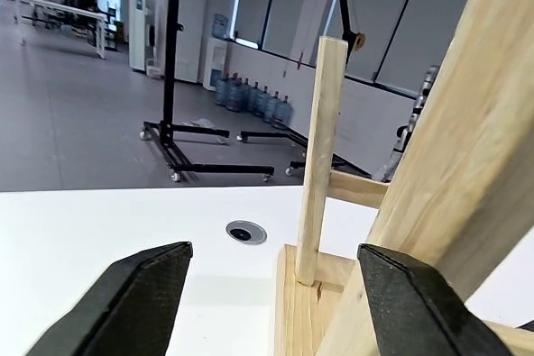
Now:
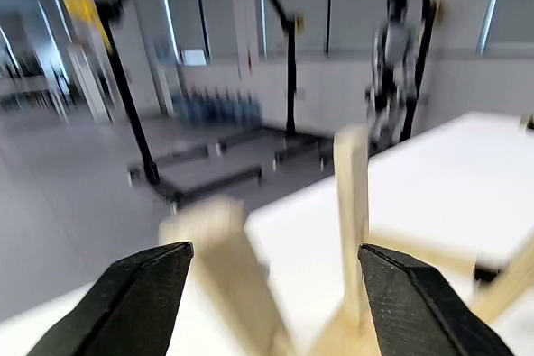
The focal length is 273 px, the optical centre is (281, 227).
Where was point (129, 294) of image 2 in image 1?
on the gripper
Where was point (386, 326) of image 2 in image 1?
on the gripper
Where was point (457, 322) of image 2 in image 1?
on the gripper
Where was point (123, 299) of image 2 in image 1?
on the gripper
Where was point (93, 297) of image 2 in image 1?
on the gripper
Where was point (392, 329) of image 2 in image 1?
on the gripper
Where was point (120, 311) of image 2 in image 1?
on the gripper
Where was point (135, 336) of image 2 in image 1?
on the gripper
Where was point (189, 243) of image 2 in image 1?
on the gripper
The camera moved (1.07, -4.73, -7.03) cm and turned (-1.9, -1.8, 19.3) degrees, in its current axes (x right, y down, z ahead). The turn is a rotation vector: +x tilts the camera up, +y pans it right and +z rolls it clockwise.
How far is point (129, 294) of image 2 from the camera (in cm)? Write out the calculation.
Same point in image 1: it moves with the camera, so can't triangulate
Depth ~ 6.3 cm
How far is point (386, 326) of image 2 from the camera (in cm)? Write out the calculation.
Same point in image 1: it moves with the camera, so can't triangulate
Depth ~ 7.9 cm
